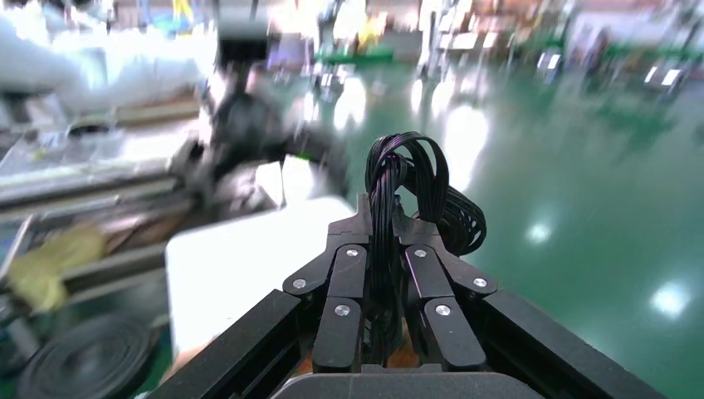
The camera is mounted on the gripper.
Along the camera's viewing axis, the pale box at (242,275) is 1.0 m out.
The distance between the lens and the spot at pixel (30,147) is 1.4 m.
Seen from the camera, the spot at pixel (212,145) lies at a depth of 0.3 m.
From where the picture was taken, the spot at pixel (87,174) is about 1.2 m away.
